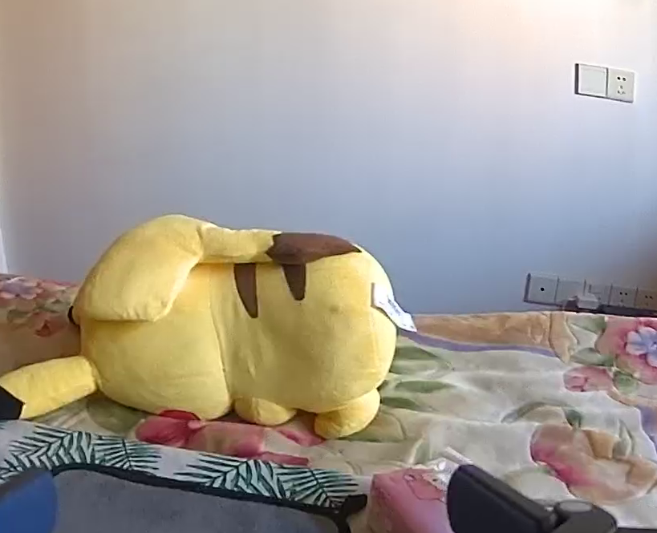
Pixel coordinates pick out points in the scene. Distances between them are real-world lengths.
[request] How distant is the spot at pixel (468, 236) from the spot at pixel (492, 377)?
[reply] 2.9 feet.
[request] Could you estimate how far the spot at pixel (468, 236) is from the camera?
[reply] 5.2 feet.
[request] Could you estimate how far the spot at pixel (481, 131) is from the camera?
[reply] 4.9 feet.
